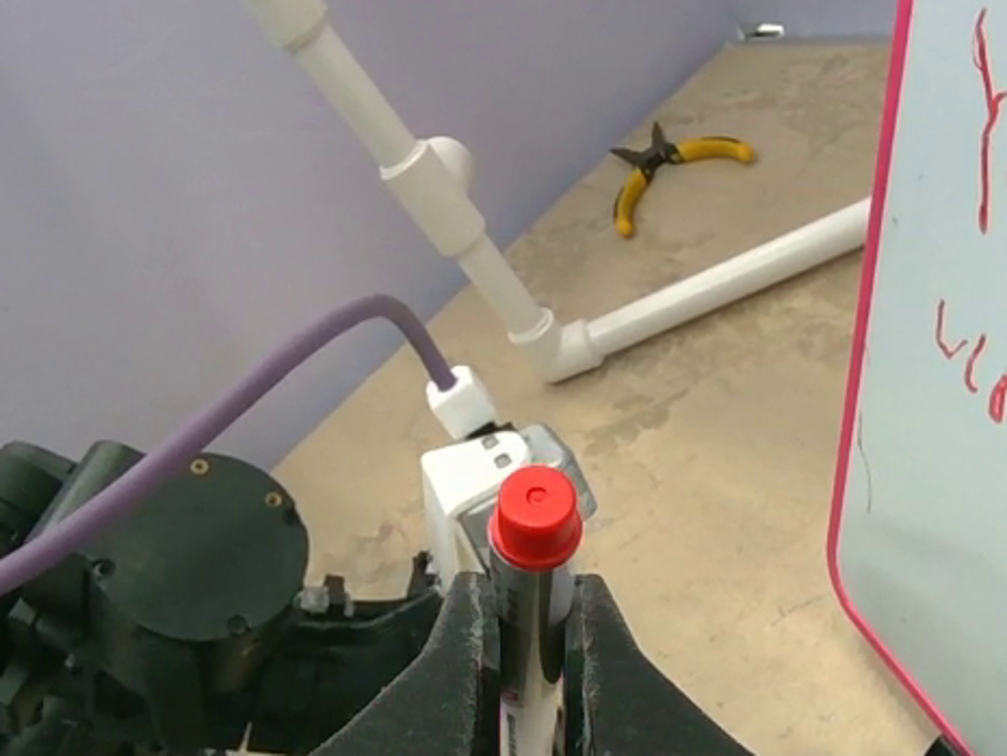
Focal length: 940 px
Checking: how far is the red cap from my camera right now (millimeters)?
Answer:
108
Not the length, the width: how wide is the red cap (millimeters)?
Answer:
10
